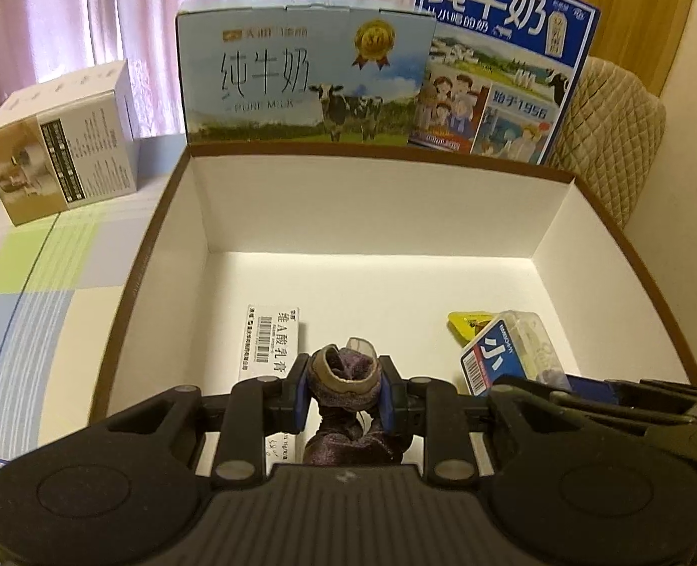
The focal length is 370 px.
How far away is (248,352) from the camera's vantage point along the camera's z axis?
0.810 feet

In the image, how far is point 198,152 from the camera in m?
0.25

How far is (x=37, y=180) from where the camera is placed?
0.30 m

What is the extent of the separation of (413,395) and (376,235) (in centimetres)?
24.0

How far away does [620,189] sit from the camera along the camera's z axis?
0.67 metres

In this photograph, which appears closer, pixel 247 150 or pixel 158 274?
pixel 158 274

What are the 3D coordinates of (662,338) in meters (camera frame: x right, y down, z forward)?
(0.225, 0.042, 0.196)

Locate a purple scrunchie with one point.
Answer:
(344,380)

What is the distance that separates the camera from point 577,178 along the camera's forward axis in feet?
0.96

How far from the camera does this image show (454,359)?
0.955 ft

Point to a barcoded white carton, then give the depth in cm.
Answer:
[270,342], 25.3 cm

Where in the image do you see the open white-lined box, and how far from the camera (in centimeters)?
[366, 219], 31.9 centimeters

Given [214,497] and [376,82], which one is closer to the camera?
[214,497]

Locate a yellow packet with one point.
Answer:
(469, 327)

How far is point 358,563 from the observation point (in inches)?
1.62

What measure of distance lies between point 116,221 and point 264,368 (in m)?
0.26

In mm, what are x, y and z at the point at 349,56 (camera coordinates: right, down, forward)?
(1, -237, 342)

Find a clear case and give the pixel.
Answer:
[509,355]

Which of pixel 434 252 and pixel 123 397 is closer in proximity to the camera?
pixel 123 397

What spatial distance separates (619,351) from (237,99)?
16.69 inches

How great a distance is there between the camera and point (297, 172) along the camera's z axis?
277mm

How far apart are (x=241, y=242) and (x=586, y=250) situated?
31.4 cm
